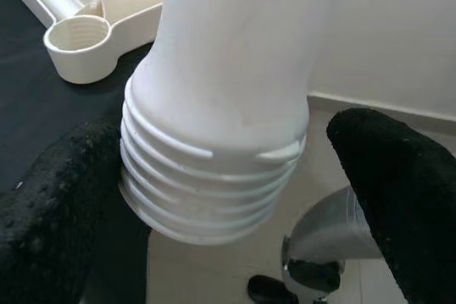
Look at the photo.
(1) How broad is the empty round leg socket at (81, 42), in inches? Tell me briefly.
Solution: The breadth of the empty round leg socket at (81, 42) is about 2.1 in.
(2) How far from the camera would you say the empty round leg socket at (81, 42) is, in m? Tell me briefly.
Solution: The camera sees the empty round leg socket at (81, 42) at a depth of 0.304 m.
